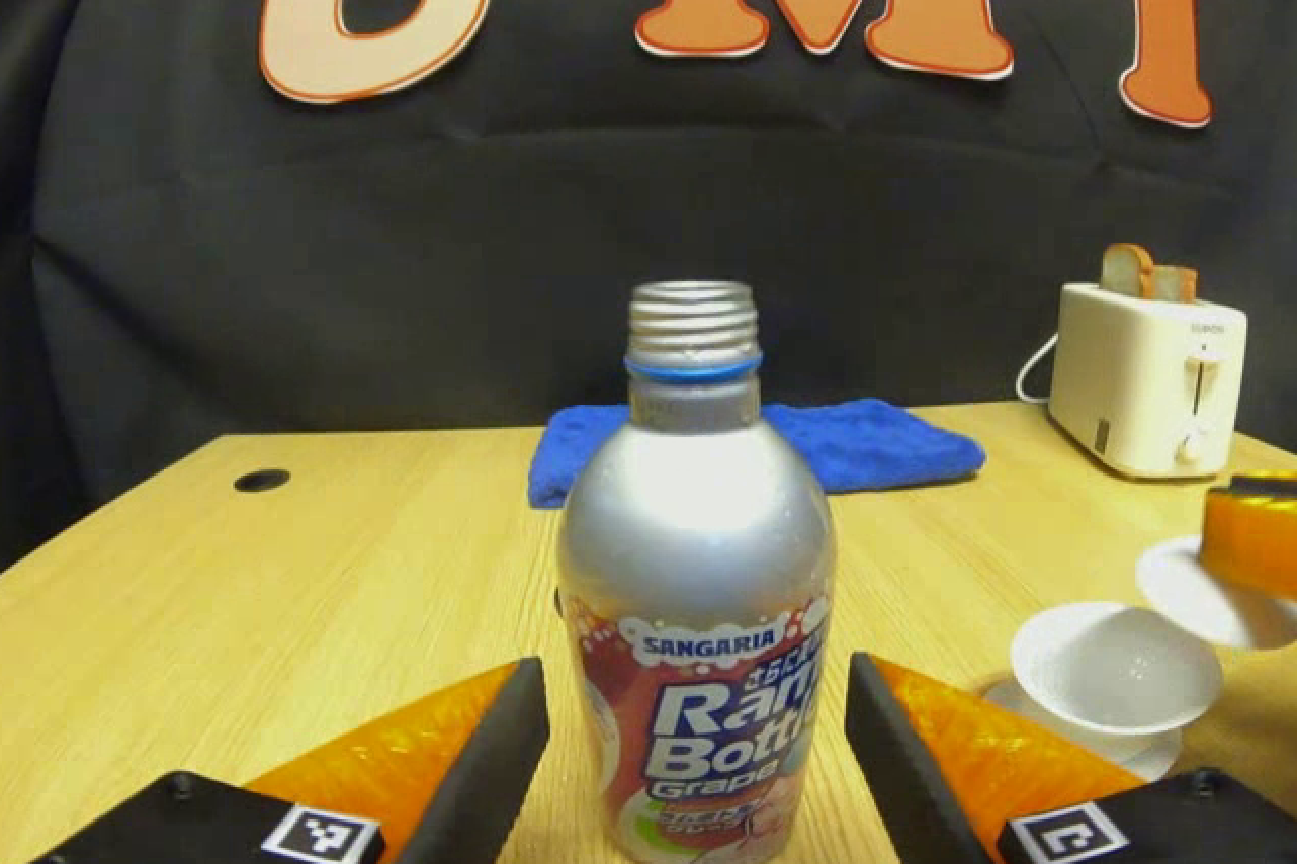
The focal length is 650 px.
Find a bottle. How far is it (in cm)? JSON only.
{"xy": [695, 537], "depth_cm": 11.1}
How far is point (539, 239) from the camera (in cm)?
55.1
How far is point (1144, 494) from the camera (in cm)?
43.2
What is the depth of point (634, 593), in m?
0.113
